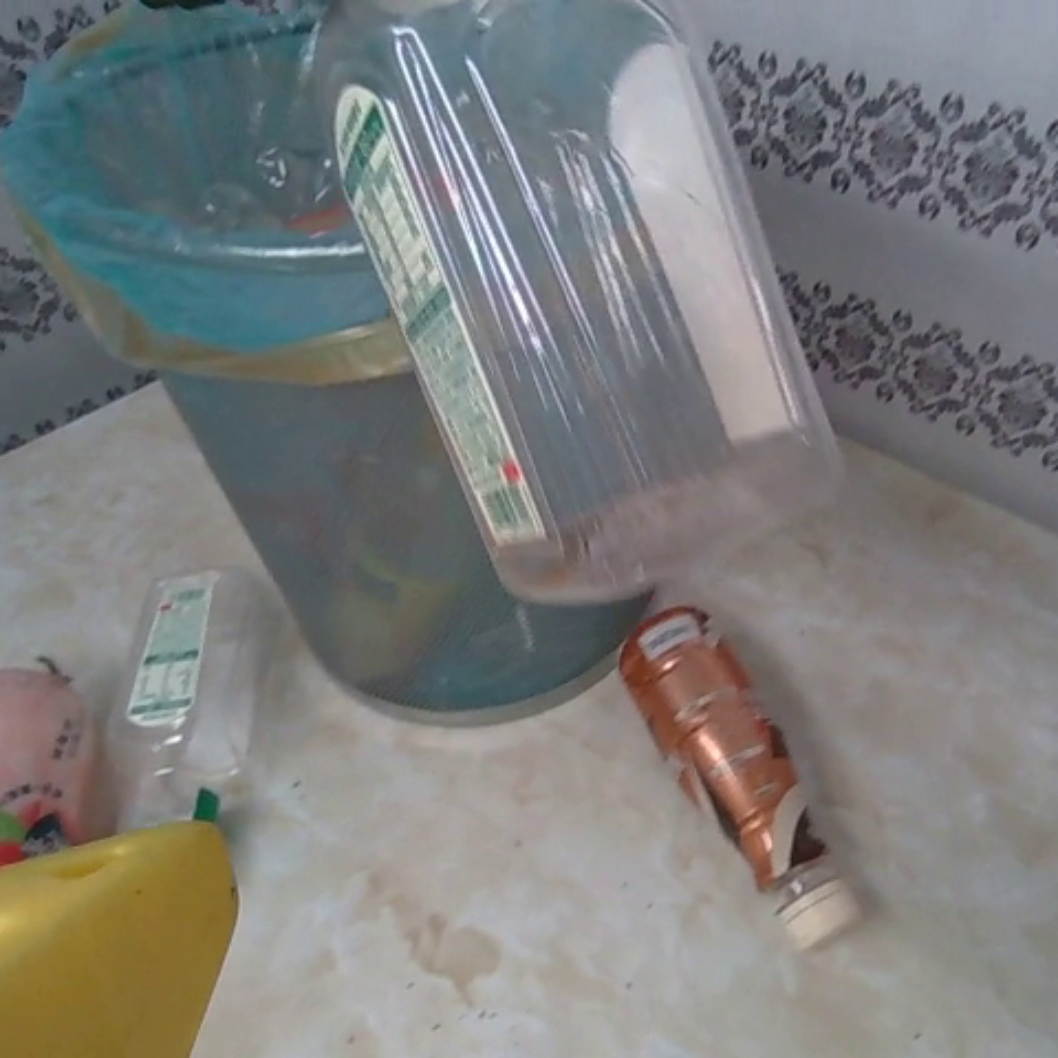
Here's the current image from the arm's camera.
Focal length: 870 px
How far off is the brown bottle at [691, 684] from whoever took this picture (cm)?
41.2 cm

Need to know how long the brown bottle at [691, 684] is before moving on. I need it in cm.
16.3 cm

check: width of the brown bottle at [691, 684] < 3.5 cm? Answer yes or no.
no

In three-dimensional space, how far apart are the pink bottle at [20, 726] and the brown bottle at [691, 684] (cm)?
30.6 cm

